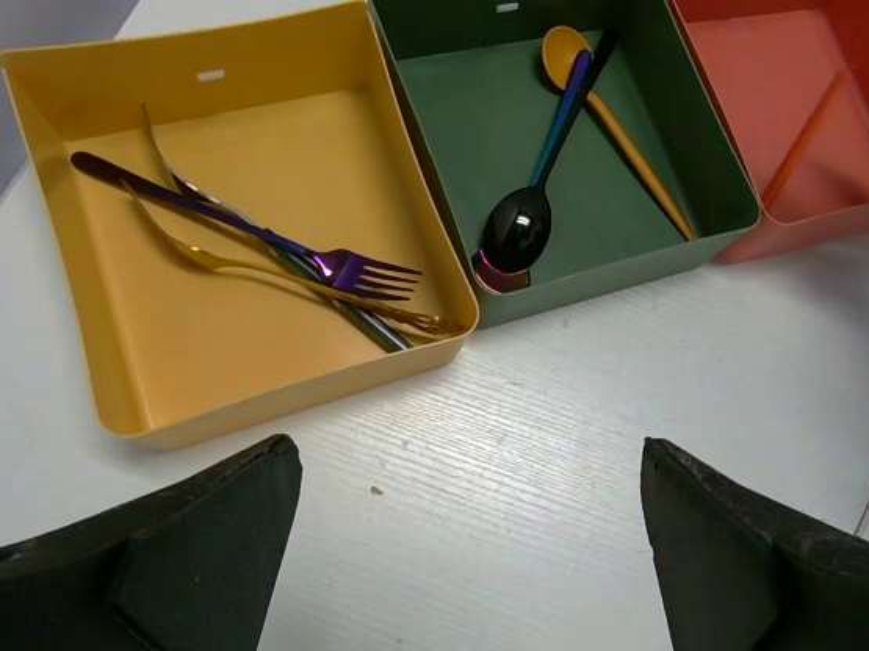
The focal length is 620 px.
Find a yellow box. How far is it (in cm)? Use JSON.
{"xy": [276, 110], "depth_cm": 37.9}
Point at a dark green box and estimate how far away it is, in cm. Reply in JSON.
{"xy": [478, 97], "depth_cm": 40.9}
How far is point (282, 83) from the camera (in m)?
0.365
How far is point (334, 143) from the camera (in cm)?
38.1
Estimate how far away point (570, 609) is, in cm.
34.4
